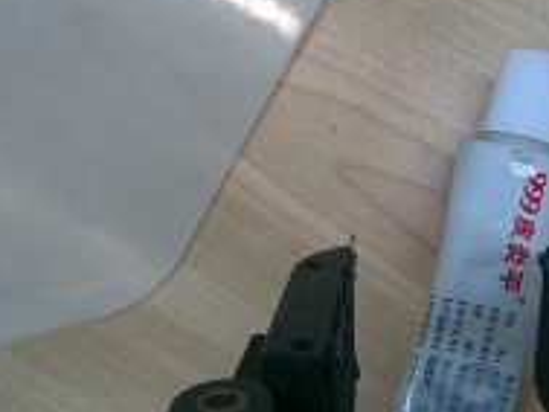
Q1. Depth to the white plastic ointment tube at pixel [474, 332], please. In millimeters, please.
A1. ~91 mm

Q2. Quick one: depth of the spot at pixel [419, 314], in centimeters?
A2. ~12.8 cm

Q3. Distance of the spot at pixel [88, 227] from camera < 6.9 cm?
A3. No

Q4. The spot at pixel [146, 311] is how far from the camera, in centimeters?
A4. ~14.3 cm

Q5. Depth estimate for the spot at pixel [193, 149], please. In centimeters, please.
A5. ~14.2 cm

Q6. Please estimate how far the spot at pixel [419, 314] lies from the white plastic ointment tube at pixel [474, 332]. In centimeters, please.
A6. ~3.7 cm

